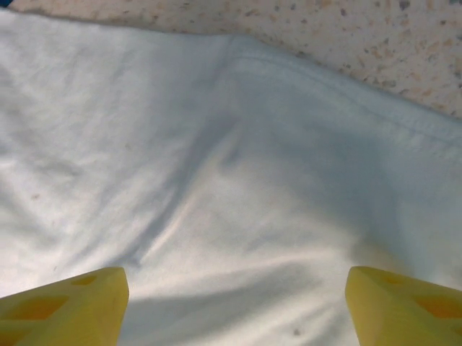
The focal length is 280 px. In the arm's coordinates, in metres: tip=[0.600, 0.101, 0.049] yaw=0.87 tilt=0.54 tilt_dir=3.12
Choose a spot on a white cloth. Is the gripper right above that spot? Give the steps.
White cloth: pixel (225, 169)
Where the gripper would land: (260, 253)
Gap right in the image ≈ -0.015 m
Gap up in the image ≈ 0.035 m
Image right, in the arm's axes = (cos(yaw), sin(yaw)) = (cos(0.87), sin(0.87)) = (0.645, 0.764)
Image up, in the arm's axes = (-sin(yaw), cos(yaw)) = (-0.764, 0.645)
Move = gap right × image right + gap up × image up = -0.015 × (0.645, 0.764) + 0.035 × (-0.764, 0.645) = (-0.036, 0.011) m
New position = tip + move = (0.600, 0.101) + (-0.036, 0.011) = (0.564, 0.112) m
Distance to move = √((-0.036)² + 0.011²) = 0.038 m
Lined up (within 0.02 m)? 0.038 ≥ 0.02, so no
